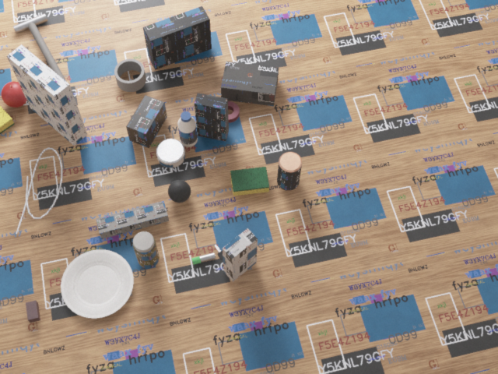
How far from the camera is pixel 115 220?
2.06 m

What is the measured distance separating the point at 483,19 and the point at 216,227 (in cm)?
117.3

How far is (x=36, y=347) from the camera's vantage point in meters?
1.93

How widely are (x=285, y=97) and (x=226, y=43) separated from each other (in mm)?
282

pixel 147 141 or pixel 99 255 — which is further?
pixel 147 141

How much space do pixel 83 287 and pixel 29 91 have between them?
0.60 m

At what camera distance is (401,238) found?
208.2 cm

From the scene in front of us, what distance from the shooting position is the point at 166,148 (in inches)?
85.45

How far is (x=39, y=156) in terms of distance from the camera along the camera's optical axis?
7.183ft

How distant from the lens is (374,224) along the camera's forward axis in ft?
6.90

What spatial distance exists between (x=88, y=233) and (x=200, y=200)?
33.4 cm

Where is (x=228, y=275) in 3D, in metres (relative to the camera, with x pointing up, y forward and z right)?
(-0.244, 2.012, -0.057)

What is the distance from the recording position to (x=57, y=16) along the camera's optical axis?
2441 mm

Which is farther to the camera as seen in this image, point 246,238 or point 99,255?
point 99,255

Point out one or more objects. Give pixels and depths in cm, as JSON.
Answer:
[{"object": "battery", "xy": [203, 258], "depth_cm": 202.9}, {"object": "can", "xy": [289, 171], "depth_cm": 204.2}]

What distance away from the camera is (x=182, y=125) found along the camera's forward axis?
2124mm

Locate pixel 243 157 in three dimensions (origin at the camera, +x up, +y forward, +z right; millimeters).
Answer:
(88, 2198, -18)
